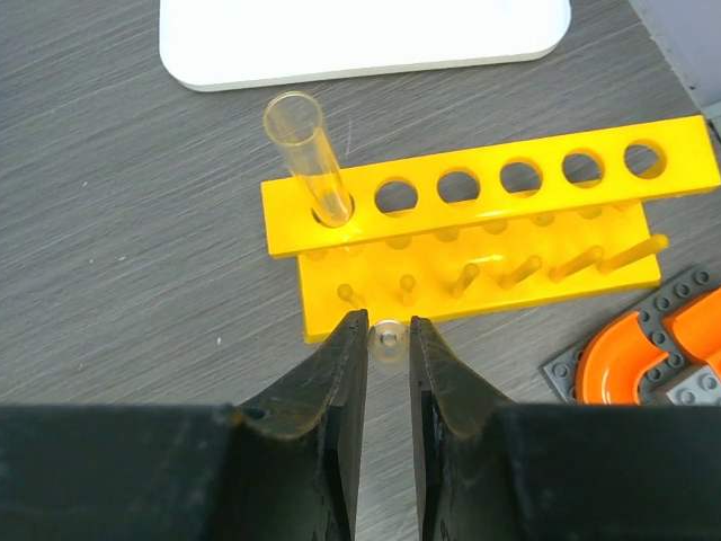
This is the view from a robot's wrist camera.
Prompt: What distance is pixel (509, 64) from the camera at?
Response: roughly 0.35m

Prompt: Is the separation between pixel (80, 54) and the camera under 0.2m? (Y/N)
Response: N

